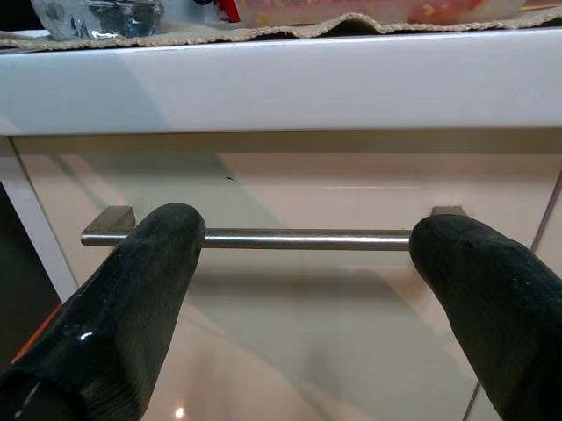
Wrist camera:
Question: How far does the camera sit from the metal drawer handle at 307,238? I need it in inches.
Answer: 6.8 inches

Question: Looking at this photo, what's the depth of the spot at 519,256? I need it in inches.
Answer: 2.8 inches

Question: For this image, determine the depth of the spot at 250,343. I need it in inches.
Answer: 9.8 inches

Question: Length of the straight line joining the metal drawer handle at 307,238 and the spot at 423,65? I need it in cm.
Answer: 8.9 centimeters

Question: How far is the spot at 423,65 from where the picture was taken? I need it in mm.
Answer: 133 millimeters

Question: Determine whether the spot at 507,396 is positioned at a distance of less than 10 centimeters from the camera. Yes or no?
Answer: yes

